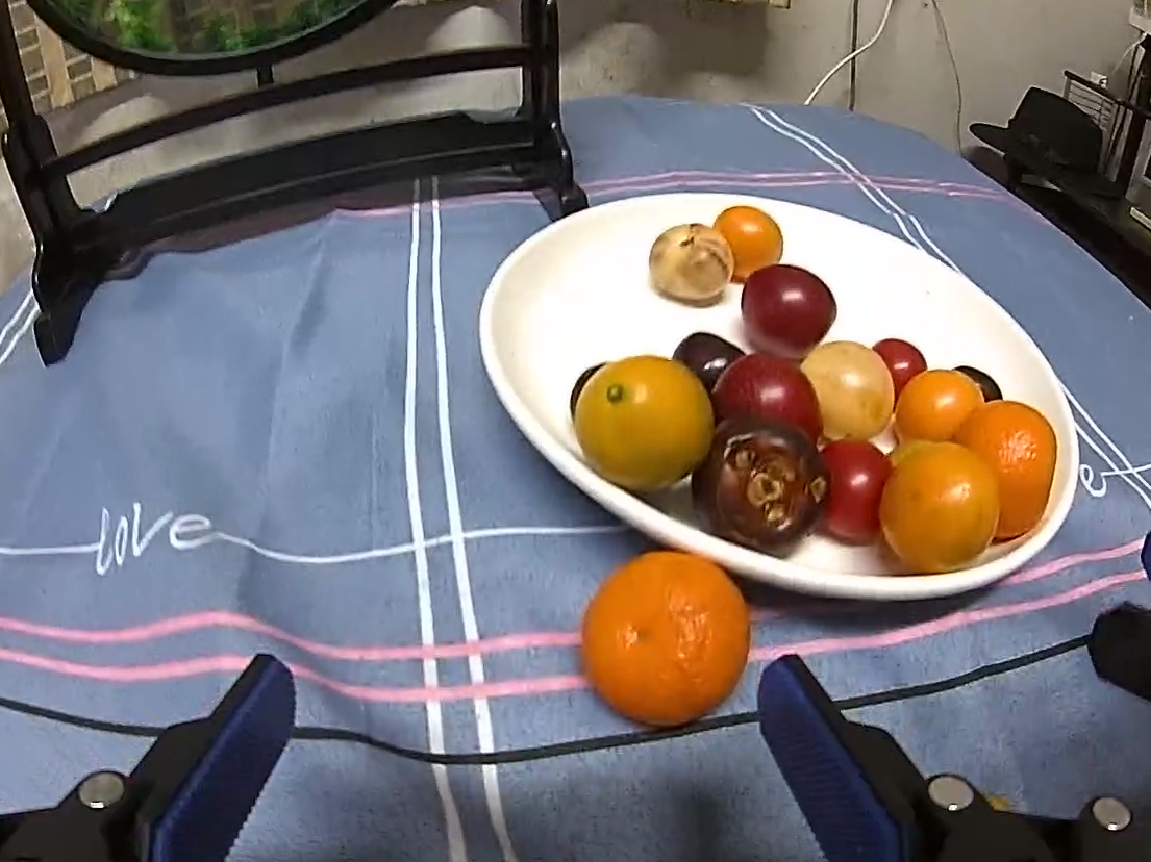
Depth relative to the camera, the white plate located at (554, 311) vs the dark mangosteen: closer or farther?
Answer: Farther.
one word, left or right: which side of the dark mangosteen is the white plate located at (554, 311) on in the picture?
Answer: Left.
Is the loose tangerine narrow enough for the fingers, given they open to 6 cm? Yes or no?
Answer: Yes.
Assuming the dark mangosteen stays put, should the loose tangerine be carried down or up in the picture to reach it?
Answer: Up.
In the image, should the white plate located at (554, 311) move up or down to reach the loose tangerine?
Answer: Down.
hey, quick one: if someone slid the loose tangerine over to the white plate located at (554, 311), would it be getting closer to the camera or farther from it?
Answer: Farther.
